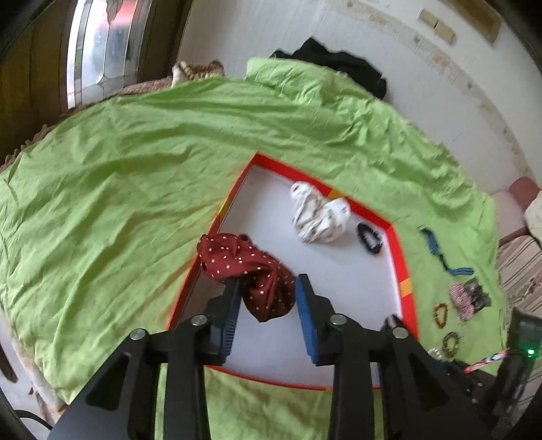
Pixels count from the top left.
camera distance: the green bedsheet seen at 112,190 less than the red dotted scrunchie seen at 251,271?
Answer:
nope
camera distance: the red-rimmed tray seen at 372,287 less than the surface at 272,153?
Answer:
yep
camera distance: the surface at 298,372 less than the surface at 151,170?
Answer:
yep
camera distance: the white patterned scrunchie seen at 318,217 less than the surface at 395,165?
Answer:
yep
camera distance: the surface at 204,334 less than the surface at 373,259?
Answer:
yep
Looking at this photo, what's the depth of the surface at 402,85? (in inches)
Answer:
22.2in
